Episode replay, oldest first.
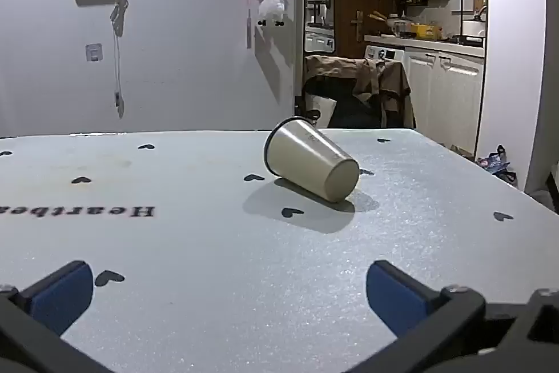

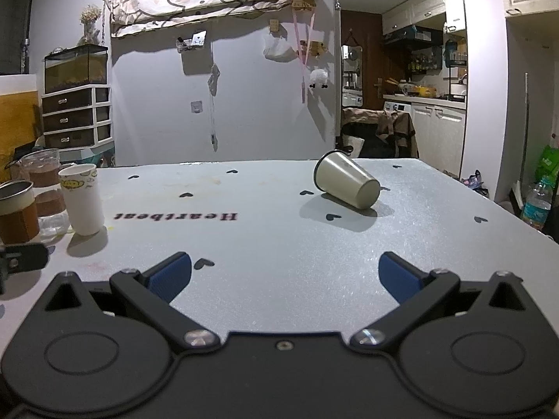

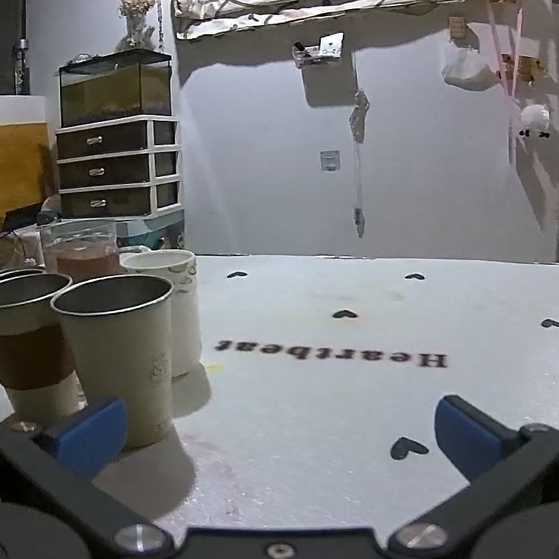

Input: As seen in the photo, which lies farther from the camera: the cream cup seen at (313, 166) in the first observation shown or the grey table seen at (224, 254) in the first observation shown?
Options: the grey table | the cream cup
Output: the cream cup
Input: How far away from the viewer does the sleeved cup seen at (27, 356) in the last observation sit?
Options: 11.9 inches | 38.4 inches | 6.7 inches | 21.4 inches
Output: 11.9 inches
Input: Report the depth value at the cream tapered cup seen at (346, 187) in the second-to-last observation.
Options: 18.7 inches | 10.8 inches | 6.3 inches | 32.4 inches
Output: 18.7 inches
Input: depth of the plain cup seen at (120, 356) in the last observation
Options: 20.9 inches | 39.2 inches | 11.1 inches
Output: 11.1 inches
